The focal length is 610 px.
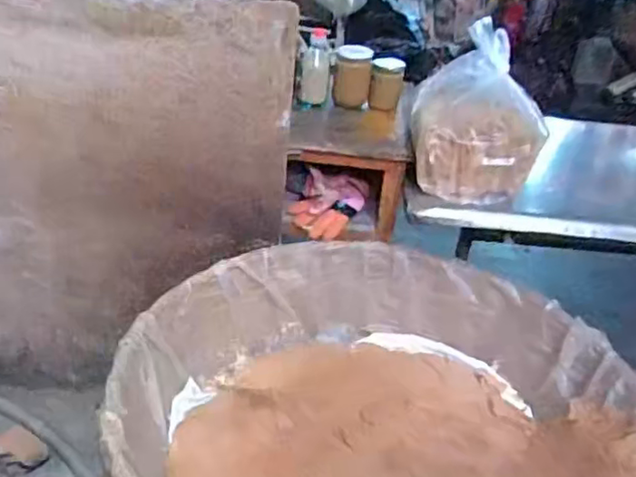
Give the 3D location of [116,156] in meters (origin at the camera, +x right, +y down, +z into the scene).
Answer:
(-0.390, -0.159, 1.148)

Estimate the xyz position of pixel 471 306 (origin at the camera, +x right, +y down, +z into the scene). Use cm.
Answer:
(28.0, 12.8, 115.3)

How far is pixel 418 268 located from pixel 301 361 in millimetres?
284

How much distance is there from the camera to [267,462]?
936 mm

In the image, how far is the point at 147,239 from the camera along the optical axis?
121.7cm

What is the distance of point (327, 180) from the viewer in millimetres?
1268

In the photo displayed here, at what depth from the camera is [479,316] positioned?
1.147 m

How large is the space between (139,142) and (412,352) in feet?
2.127

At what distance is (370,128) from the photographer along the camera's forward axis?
1244mm

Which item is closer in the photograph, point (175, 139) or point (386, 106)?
point (175, 139)

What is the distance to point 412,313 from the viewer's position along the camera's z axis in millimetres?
1213

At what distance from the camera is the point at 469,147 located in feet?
3.524

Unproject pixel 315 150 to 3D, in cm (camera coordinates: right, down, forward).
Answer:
(-0.7, -15.9, 111.2)

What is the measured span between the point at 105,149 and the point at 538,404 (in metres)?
0.915

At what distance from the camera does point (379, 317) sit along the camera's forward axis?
123.4 centimetres

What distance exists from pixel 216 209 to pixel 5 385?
2.169ft

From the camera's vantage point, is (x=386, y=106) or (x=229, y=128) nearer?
(x=229, y=128)

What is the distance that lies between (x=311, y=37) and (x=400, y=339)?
24.67 inches

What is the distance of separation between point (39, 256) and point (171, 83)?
0.499m

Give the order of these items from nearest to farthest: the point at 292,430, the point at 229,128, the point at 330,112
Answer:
the point at 292,430
the point at 229,128
the point at 330,112

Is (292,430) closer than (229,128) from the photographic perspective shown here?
Yes

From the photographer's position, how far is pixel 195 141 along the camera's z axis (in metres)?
1.117

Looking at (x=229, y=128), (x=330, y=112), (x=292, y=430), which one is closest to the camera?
(x=292, y=430)
